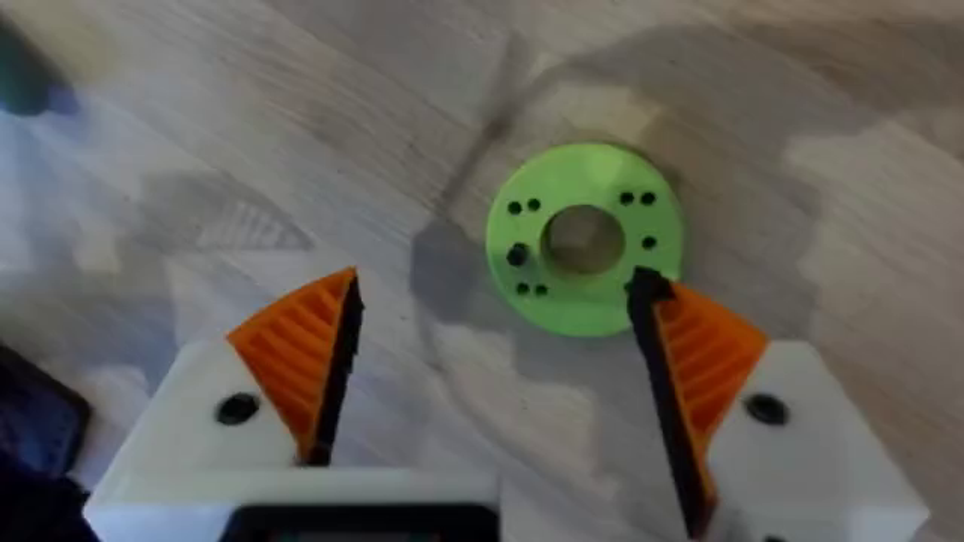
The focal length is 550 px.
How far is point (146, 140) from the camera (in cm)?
30.0
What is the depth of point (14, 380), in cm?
35.8
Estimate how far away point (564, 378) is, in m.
0.28
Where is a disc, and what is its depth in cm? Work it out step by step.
Pixel: (583, 175)
Opposite edges: (515, 306), (654, 167)
Size in pixels = sqrt((654 - 515)^2 + (306 - 167)^2) = 197 px
True size: about 8.8 cm
Distance from the camera = focal length * true size / size in pixels = 550 * 8.8 / 197 = 24.6 cm
